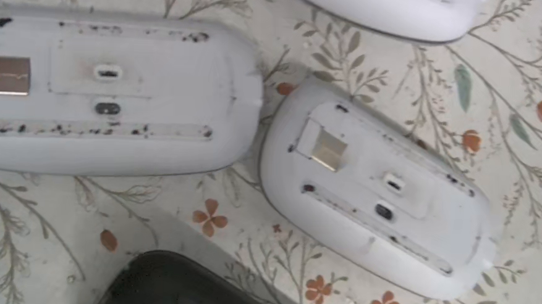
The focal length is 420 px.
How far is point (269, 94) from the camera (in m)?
0.19
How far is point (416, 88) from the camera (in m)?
0.21
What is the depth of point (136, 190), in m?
0.17
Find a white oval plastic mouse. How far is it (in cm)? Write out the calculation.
Position in the image: (371, 196)
Opposite edges: (270, 127), (484, 269)
Span in the image = √((484 - 270)² + (269 - 127)²) = 257 px
Physical span ≈ 10.8 cm
Depth = focal length × physical span / span in the image = 420 × 10.8 / 257 = 17.6 cm
